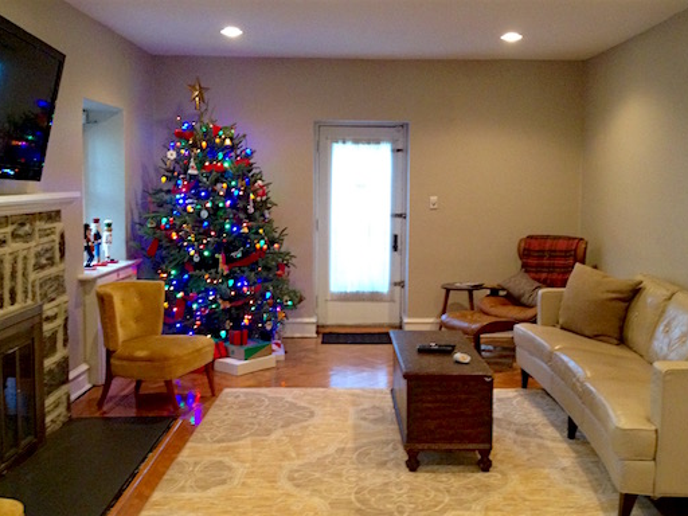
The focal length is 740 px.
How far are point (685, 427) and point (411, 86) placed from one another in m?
4.38

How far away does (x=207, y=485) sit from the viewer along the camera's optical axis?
11.6 feet

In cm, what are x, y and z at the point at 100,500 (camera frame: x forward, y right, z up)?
(332, -109, -108)

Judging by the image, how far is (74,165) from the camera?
4.83 metres

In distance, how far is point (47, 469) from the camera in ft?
12.0

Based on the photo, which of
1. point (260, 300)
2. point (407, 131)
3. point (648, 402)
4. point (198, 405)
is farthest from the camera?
point (407, 131)

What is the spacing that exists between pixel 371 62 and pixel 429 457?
3975mm

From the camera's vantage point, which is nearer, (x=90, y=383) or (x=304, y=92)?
(x=90, y=383)

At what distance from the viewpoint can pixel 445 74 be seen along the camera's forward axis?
667 cm

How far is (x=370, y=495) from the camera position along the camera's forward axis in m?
3.41

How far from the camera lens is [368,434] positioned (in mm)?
4209

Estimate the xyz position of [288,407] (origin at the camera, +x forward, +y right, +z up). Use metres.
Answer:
(4.71, -0.35, -0.95)

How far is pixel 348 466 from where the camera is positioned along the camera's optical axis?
12.3ft

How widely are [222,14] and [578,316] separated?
3.07 metres

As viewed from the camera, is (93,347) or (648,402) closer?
(648,402)

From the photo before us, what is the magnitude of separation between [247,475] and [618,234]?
3.60m

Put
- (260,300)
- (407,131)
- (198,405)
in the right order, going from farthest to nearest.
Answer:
1. (407,131)
2. (260,300)
3. (198,405)

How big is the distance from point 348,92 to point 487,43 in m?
1.39

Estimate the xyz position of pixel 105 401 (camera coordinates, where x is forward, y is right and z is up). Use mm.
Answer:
(4781, -1530, -919)

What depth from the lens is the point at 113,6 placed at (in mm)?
4740

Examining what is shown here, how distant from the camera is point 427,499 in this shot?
11.1 feet

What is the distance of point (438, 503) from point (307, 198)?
12.8ft

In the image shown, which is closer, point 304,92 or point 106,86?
point 106,86
